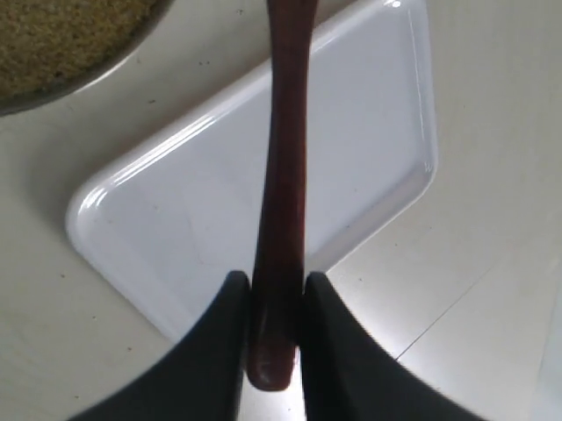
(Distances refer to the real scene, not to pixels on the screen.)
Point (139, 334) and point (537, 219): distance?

~55.2 centimetres.

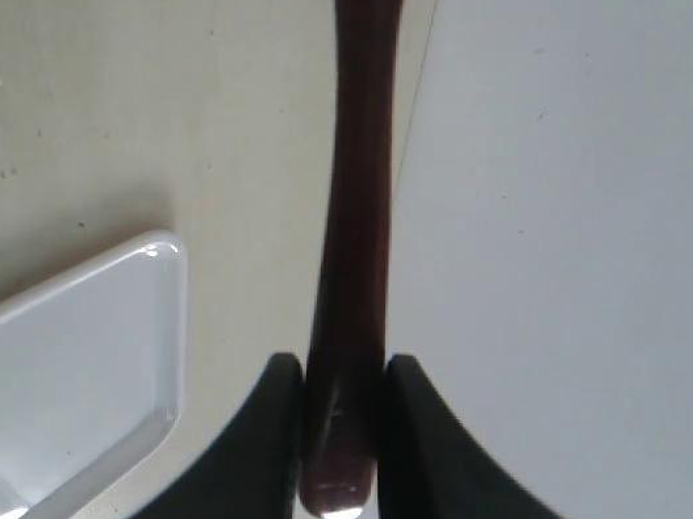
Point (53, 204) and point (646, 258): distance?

~39.4 centimetres.

